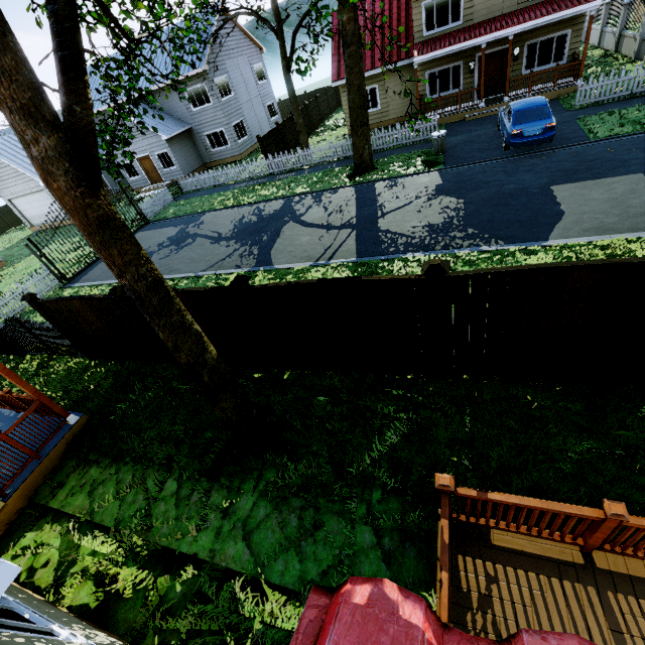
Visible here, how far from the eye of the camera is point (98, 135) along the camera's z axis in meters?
5.93

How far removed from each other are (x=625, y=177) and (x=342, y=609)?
13.8m

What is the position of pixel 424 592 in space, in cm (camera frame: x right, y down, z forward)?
(125, 330, 395)

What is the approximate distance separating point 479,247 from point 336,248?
15.3 ft

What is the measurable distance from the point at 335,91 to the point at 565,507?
39.3 metres

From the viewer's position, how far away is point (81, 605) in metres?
4.93

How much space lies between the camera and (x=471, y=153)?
14656mm

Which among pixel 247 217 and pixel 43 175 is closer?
pixel 43 175

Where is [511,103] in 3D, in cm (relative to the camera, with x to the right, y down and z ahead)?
(807, -937, 1378)

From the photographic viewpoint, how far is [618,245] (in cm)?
773

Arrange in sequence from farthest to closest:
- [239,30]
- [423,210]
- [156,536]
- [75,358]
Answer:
[239,30]
[423,210]
[75,358]
[156,536]

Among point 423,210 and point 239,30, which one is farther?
point 239,30

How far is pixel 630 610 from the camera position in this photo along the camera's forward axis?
2.91 meters

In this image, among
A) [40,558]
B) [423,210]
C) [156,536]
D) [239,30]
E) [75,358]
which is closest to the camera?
[156,536]

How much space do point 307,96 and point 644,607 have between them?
4093 cm

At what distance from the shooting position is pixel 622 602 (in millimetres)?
2957

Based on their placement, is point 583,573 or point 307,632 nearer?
point 307,632

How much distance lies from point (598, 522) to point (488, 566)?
119cm

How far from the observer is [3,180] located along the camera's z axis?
25188 millimetres

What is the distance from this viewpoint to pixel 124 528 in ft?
18.4

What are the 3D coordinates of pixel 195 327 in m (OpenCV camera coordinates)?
(-1.84, 0.07, 4.66)

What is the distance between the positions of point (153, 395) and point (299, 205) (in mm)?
11426

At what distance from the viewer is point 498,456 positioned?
4.83m
